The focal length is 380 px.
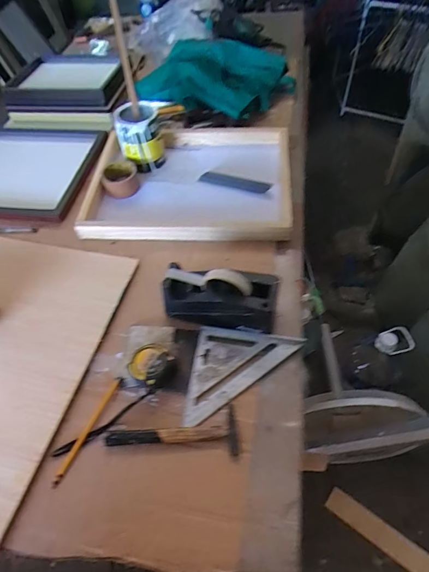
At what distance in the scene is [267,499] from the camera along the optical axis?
534 mm

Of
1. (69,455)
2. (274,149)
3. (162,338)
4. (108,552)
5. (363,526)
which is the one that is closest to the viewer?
(108,552)

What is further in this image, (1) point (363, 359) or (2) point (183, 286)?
(1) point (363, 359)

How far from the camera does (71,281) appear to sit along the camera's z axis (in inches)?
31.42

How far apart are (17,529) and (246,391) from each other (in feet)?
1.245

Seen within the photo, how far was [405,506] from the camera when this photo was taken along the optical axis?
3.770ft

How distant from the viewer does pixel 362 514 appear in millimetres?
1156

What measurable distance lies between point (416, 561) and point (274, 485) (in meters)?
0.877

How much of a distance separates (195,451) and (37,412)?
0.271m

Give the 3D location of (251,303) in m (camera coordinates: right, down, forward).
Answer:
(0.061, 0.028, 0.618)

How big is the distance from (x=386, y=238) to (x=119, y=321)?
55.23 inches

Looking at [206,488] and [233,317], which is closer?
[206,488]

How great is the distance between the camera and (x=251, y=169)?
104.2 centimetres

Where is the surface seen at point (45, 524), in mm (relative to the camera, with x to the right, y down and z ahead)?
(-238, 335, 533)

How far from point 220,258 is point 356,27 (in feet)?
6.649

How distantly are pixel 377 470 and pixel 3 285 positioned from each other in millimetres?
1195

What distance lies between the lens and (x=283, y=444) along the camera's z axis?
577 millimetres

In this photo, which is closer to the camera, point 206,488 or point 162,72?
point 206,488

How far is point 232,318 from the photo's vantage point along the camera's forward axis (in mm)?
662

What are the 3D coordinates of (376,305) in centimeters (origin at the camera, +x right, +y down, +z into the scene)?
(62.3, 7.5, 146.1)

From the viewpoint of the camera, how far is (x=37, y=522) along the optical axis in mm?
534

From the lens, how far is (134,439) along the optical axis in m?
0.590

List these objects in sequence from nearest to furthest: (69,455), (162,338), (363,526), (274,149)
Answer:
(69,455), (162,338), (274,149), (363,526)
